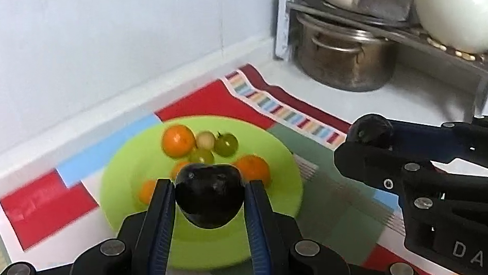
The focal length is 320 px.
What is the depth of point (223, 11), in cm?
48.2
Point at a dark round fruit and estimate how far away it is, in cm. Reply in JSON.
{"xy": [209, 194], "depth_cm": 11.3}
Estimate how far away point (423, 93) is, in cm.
49.5
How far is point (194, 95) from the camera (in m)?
0.473
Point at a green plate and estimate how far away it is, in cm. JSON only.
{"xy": [283, 190], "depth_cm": 32.2}
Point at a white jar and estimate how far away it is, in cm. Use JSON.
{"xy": [459, 5], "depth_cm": 30.8}
